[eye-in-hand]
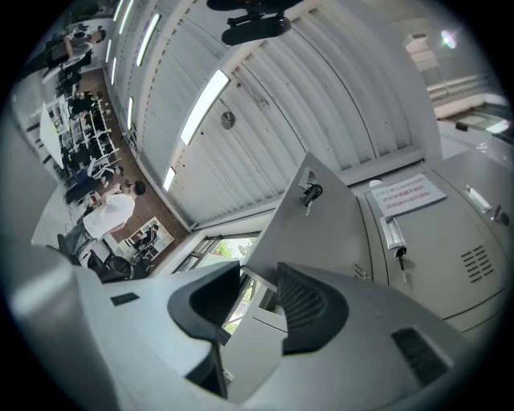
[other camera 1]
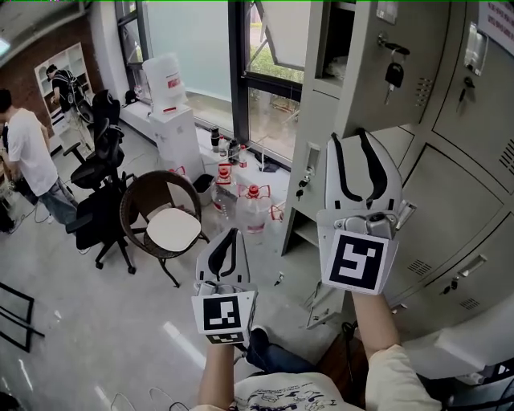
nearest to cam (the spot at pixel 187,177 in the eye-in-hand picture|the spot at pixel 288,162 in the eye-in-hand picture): the spot at pixel 288,162 in the eye-in-hand picture
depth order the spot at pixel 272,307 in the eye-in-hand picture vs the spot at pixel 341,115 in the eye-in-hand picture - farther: the spot at pixel 341,115 in the eye-in-hand picture
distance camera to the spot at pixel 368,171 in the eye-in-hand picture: 37.6 in
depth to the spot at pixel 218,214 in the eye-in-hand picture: 123.1 in
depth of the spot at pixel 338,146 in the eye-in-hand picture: 44.9 in
